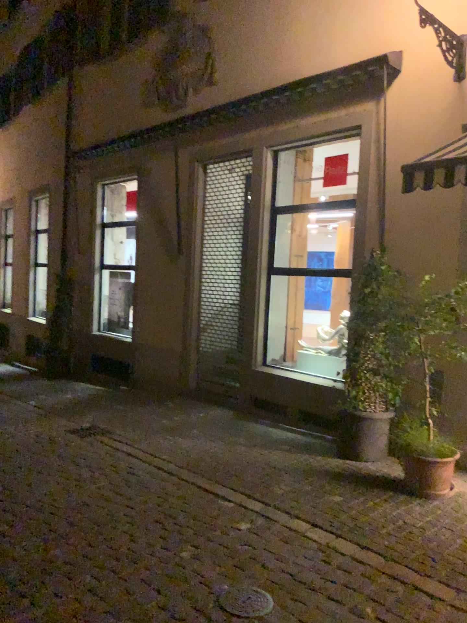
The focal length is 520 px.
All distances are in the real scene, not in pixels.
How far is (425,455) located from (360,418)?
654 millimetres

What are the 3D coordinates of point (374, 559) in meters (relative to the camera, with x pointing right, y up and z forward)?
(0.92, -1.66, 3.38)

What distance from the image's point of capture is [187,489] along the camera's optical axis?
4.45 metres

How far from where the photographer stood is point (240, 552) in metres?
3.41

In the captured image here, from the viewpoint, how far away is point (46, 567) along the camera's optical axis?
10.2 ft

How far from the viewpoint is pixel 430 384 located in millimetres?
4535

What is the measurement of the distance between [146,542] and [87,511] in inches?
26.7

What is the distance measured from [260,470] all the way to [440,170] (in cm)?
302

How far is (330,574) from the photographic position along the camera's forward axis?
3188mm

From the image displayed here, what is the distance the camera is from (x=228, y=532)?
3.69m

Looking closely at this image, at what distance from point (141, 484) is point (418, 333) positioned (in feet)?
8.93

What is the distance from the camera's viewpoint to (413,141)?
4.19 meters

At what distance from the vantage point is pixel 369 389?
4.38m

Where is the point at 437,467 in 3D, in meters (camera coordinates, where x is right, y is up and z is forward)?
(1.69, -1.34, 4.27)

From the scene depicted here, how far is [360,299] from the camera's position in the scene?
15.4ft

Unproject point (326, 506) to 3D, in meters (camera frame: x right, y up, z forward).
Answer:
(0.75, -1.61, 4.16)
